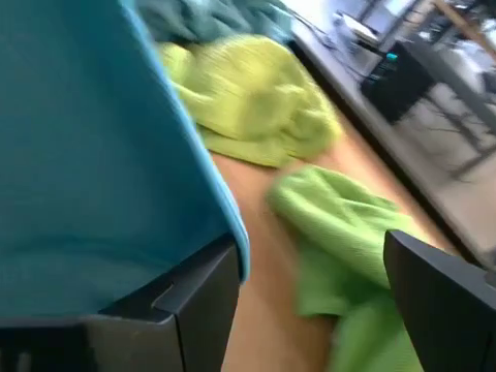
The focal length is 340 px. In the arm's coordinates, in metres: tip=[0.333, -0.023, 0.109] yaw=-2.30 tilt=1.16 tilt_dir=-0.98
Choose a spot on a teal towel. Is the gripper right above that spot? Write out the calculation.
Teal towel: pixel (194, 21)
Where the gripper would land: (193, 346)
Offset right in the picture ≈ -0.068 m
Offset up in the picture ≈ 0.293 m
Picture right, in the arm's axes = (cos(yaw), sin(yaw)) = (cos(-2.30), sin(-2.30)) = (-0.666, -0.746)
Picture up, in the arm's axes = (-sin(yaw), cos(yaw)) = (0.746, -0.666)
Move = offset right × picture right + offset up × picture up = -0.068 × (-0.666, -0.746) + 0.293 × (0.746, -0.666) = (0.264, -0.144) m
Goal = tip + move = (0.333, -0.023) + (0.264, -0.144) = (0.597, -0.167) m
Distance to move = √(0.264² + (-0.144)²) = 0.301 m
Lined up (within 0.02 m)? 0.301 ≥ 0.02, so no
